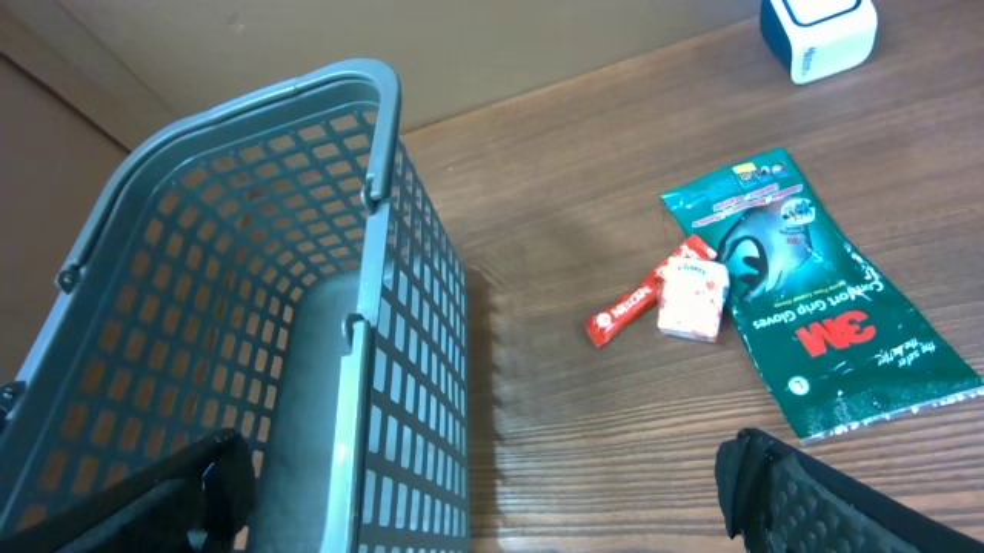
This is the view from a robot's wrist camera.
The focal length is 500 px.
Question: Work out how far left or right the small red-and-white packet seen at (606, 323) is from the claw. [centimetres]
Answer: 11.6 cm to the right.

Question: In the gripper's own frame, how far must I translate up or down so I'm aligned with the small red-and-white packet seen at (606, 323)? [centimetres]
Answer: 19.5 cm down.

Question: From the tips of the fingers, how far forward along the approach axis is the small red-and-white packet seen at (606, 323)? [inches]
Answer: 14.6 in.

